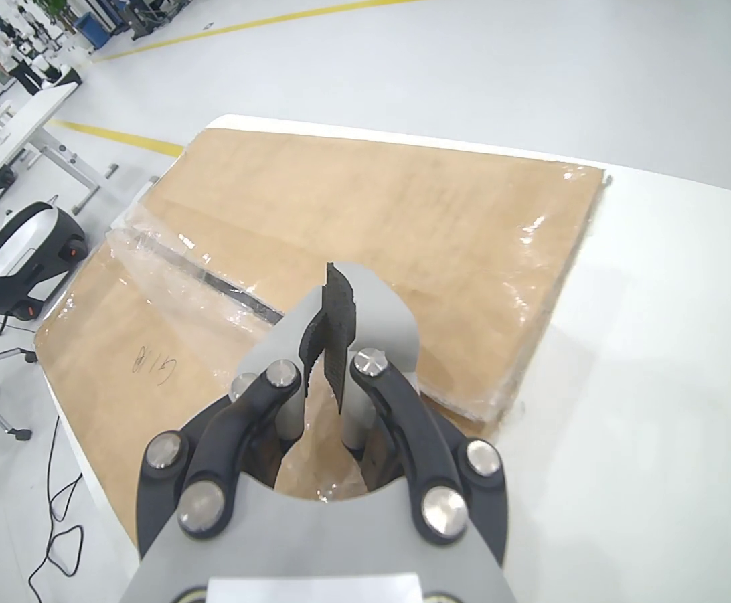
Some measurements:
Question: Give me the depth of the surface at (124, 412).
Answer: The estimated depth of the surface at (124, 412) from the camera is 16.3 centimeters.

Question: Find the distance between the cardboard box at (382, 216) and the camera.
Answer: The camera is separated from the cardboard box at (382, 216) by 16.0 centimeters.

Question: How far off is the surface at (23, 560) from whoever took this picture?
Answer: The scene depth at the surface at (23, 560) is 99.5 centimeters.

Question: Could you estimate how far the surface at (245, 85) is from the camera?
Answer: From where the picture was taken, the surface at (245, 85) is about 197.3 centimeters away.

